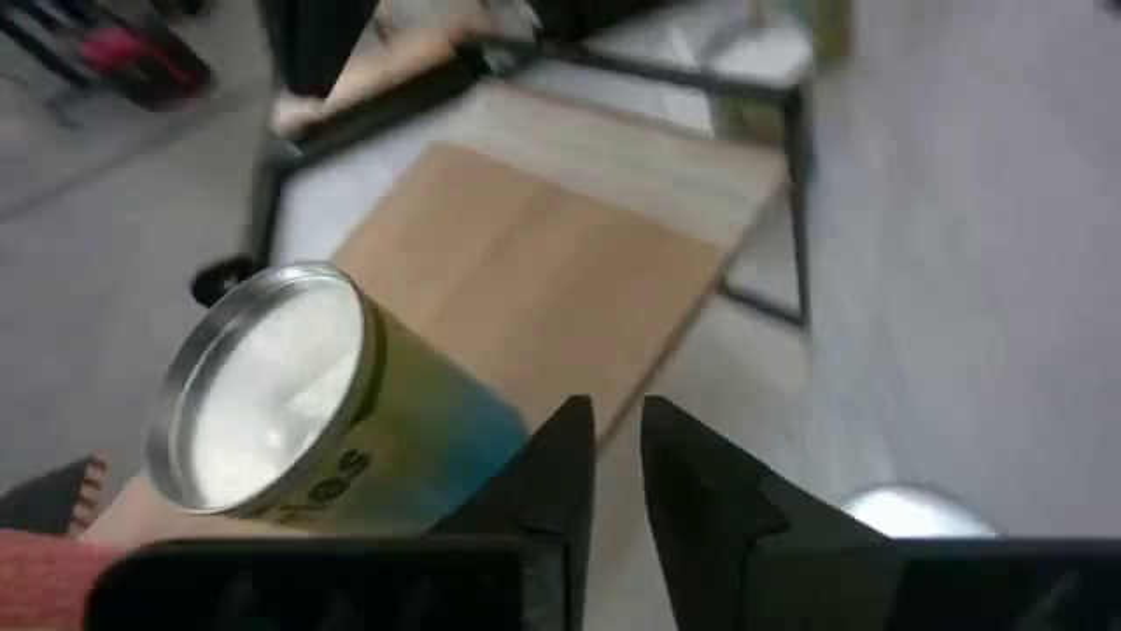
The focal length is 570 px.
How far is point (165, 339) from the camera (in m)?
2.105
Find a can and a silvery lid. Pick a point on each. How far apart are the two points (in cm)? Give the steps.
Can: at (328, 432), depth ≈ 12.4 cm
Silvery lid: at (263, 384), depth ≈ 13.6 cm
Offset across the image ≈ 2.3 cm
Depth offset = 13.6 − 12.4 = 1.2 cm
Total distance = √(offset across the image² + depth offset²) = √(2.3² + 1.2²) = 2.6 cm
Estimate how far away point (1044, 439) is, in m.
0.276
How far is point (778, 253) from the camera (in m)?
0.379
